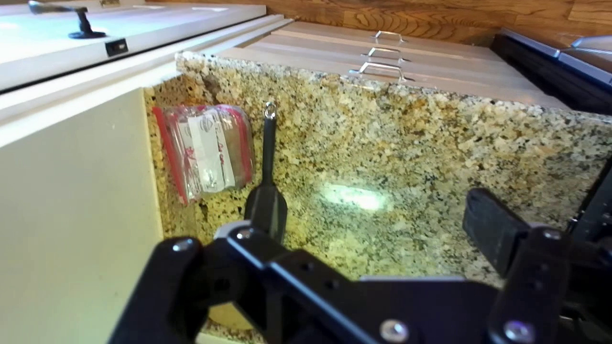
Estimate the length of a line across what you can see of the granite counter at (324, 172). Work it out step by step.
Actual span ≈ 77.3 cm
Endpoints: (151, 146), (575, 212)
Span in pixels = sqrt((575 - 151)^2 + (212 - 146)^2) = 429 px
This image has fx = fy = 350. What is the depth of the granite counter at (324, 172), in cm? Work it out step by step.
Depth = focal length * actual span / span in pixels = 350 * 77.3 / 429 = 63.1 cm
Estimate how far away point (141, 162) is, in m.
0.624
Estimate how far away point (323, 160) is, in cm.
69.2
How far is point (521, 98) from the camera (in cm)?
61.2
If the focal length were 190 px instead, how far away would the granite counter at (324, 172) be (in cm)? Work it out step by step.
Depth = focal length * actual span / span in pixels = 190 * 77.3 / 429 = 34.2 cm
